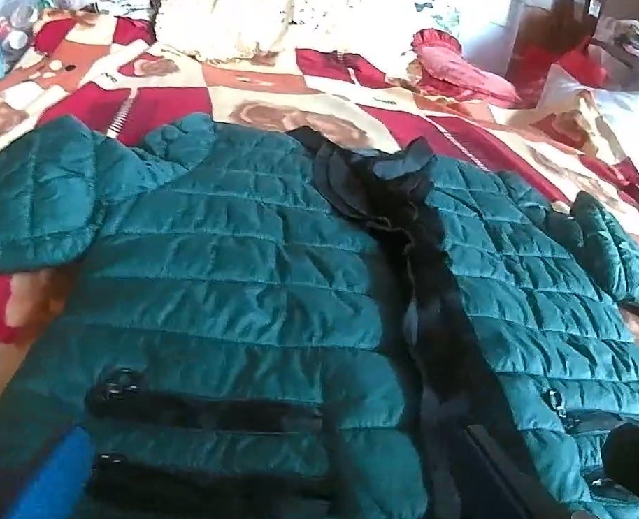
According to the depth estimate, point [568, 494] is 17 cm from the camera.
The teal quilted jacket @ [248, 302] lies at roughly 24 cm from the camera.
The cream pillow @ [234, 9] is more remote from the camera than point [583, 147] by 13 cm.
